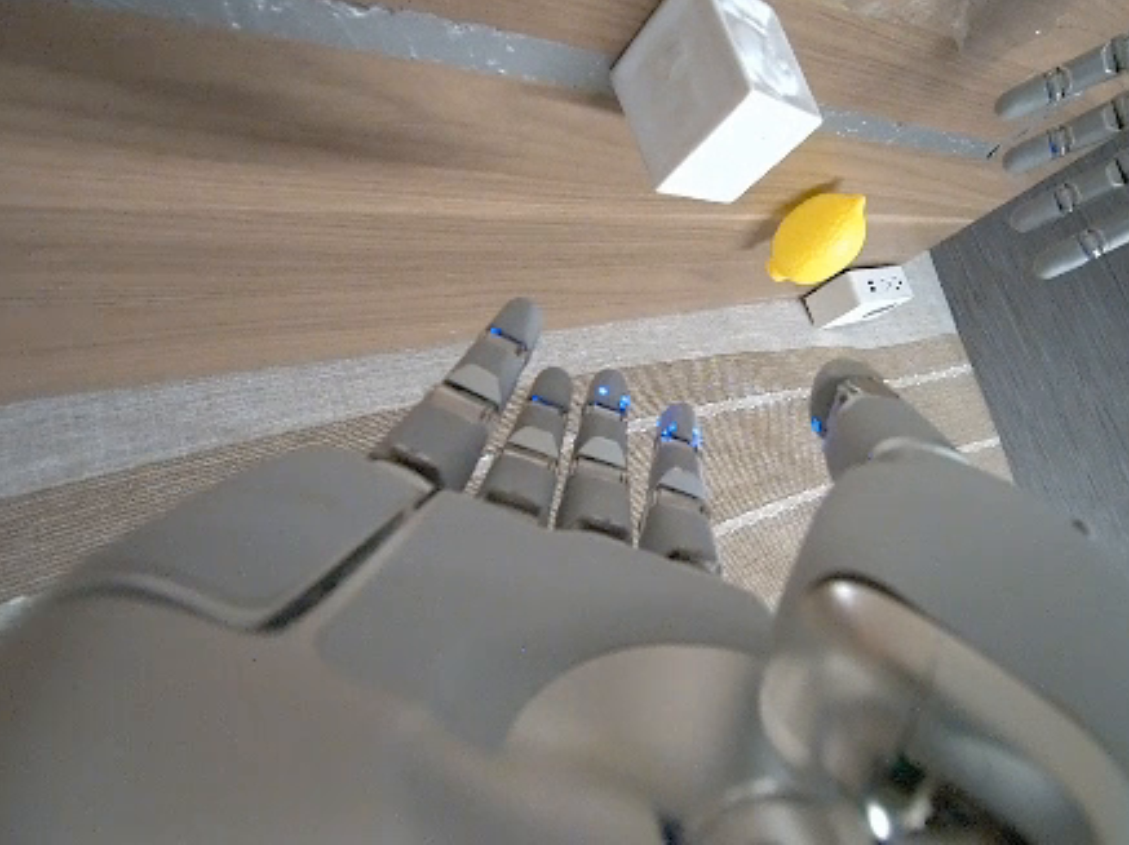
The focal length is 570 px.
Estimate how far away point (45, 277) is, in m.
0.218
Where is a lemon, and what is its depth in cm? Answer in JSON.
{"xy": [820, 236], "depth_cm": 43.2}
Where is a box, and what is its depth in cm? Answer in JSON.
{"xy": [714, 83], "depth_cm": 20.6}
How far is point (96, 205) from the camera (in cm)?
19.7
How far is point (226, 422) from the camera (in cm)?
33.6
